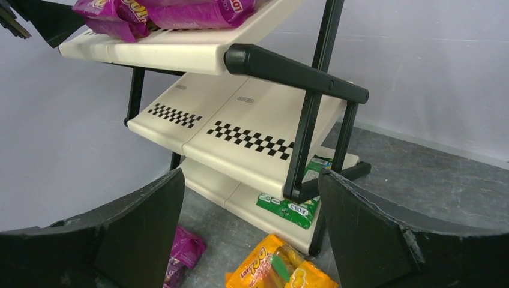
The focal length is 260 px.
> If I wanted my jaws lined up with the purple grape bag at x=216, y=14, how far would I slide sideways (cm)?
About 3.1 cm to the left, I think.
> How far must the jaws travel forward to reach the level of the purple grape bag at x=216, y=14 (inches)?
Estimated 6.0 in.
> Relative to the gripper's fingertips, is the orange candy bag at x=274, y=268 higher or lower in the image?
In the image, the orange candy bag at x=274, y=268 appears lower than the gripper's fingertips.
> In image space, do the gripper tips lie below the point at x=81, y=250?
No.
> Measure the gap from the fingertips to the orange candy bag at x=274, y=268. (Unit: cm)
My estimate: 35.0 cm.
